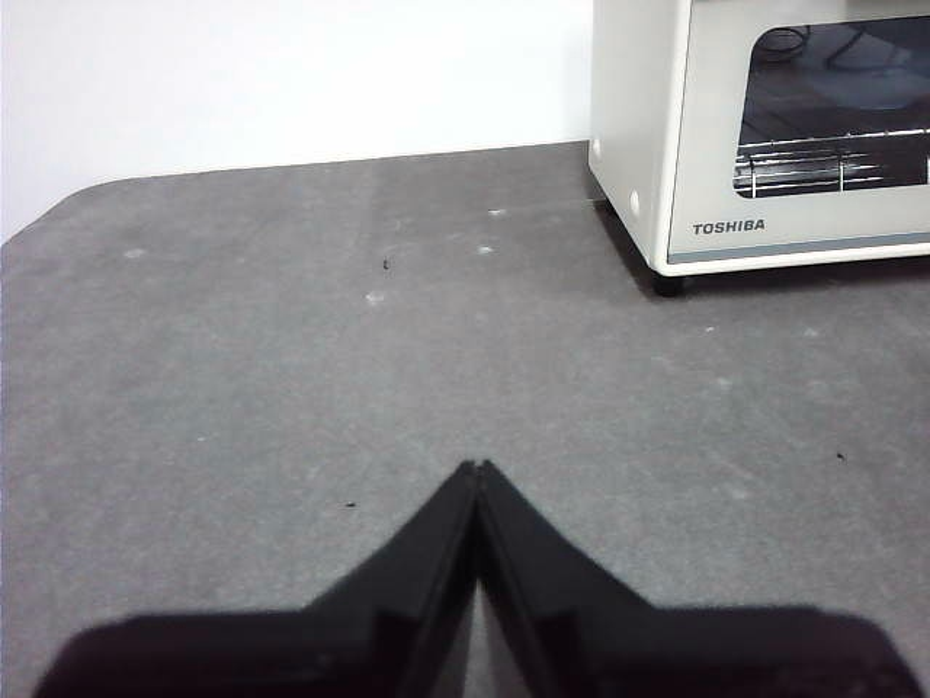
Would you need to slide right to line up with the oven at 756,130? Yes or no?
yes
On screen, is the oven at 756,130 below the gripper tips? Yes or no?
No.
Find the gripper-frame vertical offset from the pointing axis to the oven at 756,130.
It's 57 mm up.
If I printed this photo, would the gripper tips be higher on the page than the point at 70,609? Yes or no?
Yes.
